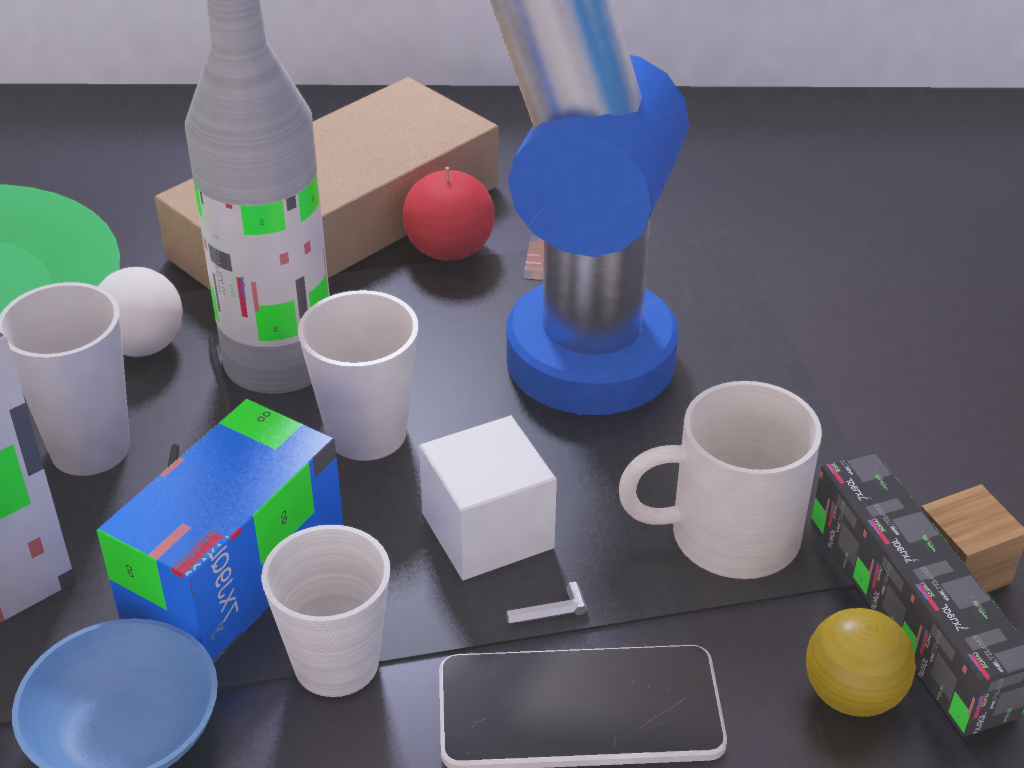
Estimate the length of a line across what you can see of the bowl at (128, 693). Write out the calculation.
Real span ≈ 10.3 cm
Edge pixels: (16, 693), (216, 693)
Span in pixels = 216 − 16 = 200 px
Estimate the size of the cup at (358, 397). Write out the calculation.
Real span ≈ 10.5 cm
Edge pixels: (358, 291), (358, 459)
Span in pixels = 459 − 291 = 168 px
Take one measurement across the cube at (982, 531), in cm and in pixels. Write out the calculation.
Real span ≈ 5.6 cm
Edge pixels: (953, 494), (1014, 571)
Span in pixels = √((1014 − 953)² + (571 − 494)²) = 98 px
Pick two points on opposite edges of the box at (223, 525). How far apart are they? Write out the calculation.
Real span ≈ 14.4 cm
Edge pixels: (134, 618), (315, 431)
Span in pixels = √((315 − 134)² + (618 − 431)²) = 260 px
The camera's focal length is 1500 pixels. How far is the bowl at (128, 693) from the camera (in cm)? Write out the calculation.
Distance = focal length × real span ÷ span in pixels = 1500 × 10.3 ÷ 200 = 77.3 cm
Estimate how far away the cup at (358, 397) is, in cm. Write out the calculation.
Distance = focal length × real span ÷ span in pixels = 1500 × 10.5 ÷ 168 = 93.8 cm
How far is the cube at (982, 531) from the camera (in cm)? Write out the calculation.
Distance = focal length × real span ÷ span in pixels = 1500 × 5.6 ÷ 98 = 85.7 cm
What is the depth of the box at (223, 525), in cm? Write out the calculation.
Distance = focal length × real span ÷ span in pixels = 1500 × 14.4 ÷ 260 = 83.1 cm
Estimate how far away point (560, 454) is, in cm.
95.6
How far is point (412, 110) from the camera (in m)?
1.165
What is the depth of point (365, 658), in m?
0.798
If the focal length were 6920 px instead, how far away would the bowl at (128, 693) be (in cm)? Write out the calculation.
Distance = focal length × real span ÷ span in pixels = 6920 × 10.3 ÷ 200 = 356.4 cm
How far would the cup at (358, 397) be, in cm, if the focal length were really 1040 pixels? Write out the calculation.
Distance = focal length × real span ÷ span in pixels = 1040 × 10.5 ÷ 168 = 65.0 cm
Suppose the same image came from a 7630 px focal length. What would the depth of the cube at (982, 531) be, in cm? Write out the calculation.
Distance = focal length × real span ÷ span in pixels = 7630 × 5.6 ÷ 98 = 436.0 cm
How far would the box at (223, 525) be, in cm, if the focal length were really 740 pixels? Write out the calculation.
Distance = focal length × real span ÷ span in pixels = 740 × 14.4 ÷ 260 = 41.0 cm
